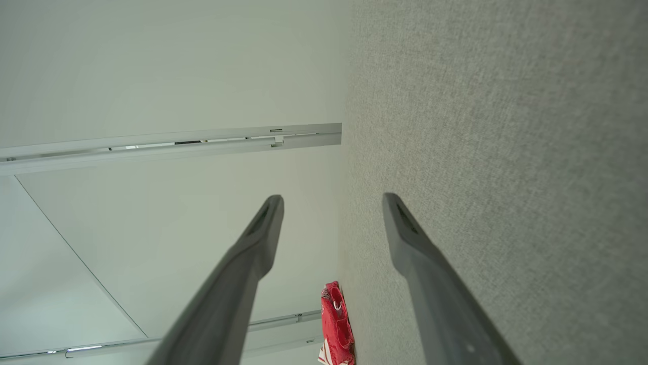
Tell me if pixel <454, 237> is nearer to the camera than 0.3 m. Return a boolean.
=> True
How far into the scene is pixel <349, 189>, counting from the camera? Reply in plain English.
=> Pixel <349, 189> has a depth from the camera of 0.41 m.
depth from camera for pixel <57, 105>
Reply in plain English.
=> Relative to the camera, pixel <57, 105> sits at a depth of 0.61 m.
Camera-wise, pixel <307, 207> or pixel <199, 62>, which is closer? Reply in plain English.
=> Comparing pixel <307, 207> with pixel <199, 62>, the nearer to the camera is pixel <199, 62>.
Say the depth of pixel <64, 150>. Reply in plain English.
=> In camera coordinates, pixel <64, 150> has a depth of 0.65 m.
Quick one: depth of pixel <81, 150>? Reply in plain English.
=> The depth of pixel <81, 150> is 0.66 m.
